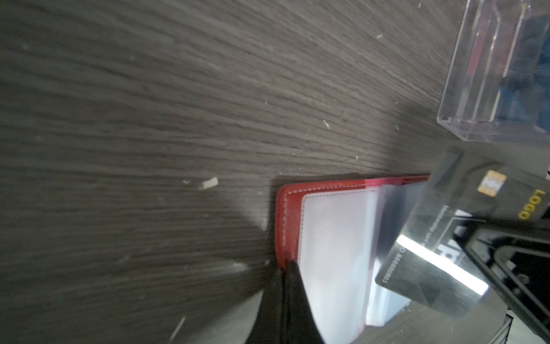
I need the offset from my fingertips to the black credit card seen at [431, 238] along my own left/right, up/down and forward/back axes.
8.2 centimeters to the right / 0.9 centimeters up / 1.3 centimeters forward.
